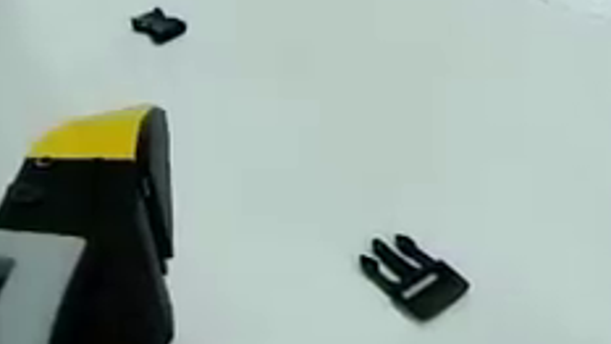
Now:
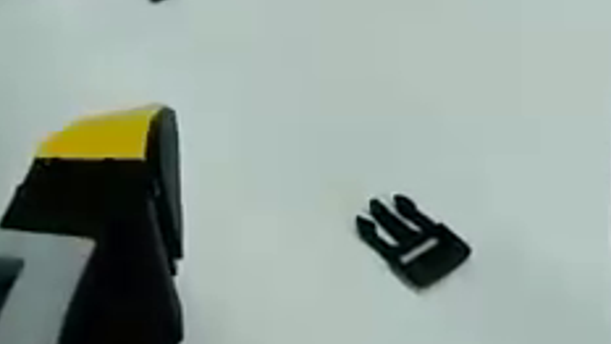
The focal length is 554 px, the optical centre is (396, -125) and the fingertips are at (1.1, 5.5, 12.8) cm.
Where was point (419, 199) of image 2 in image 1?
[418, 238]
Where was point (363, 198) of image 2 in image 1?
[364, 237]
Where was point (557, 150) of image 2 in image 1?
[552, 189]
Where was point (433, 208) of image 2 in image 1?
[432, 247]
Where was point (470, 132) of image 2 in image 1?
[467, 172]
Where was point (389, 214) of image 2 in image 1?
[391, 252]
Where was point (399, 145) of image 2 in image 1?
[398, 186]
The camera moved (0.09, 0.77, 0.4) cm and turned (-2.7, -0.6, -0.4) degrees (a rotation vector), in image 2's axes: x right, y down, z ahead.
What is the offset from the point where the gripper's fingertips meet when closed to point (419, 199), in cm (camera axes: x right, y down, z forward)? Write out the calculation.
In image 1: (418, 238)
Lens distortion: too large to triangulate
Depth by eye ≈ 15.8 cm
Right of the camera ≈ 0.7 cm
Down from the camera ≈ 10.5 cm
From the fingertips = (right, down, depth) − fingertips = (0.7, 10.5, 15.8) − (1.1, 5.5, 12.8) = (-0.4, 5.0, 3.0) cm
Between the fingers? no
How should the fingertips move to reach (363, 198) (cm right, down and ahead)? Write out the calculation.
In image 1: (364, 237)
Lens distortion: too large to triangulate
Depth by eye ≈ 15.8 cm
Right of the camera ≈ -1.1 cm
Down from the camera ≈ 10.5 cm
From the fingertips = (right, down, depth) − fingertips = (-1.1, 10.5, 15.8) − (1.1, 5.5, 12.8) = (-2.2, 5.0, 3.0) cm
Between the fingers? no
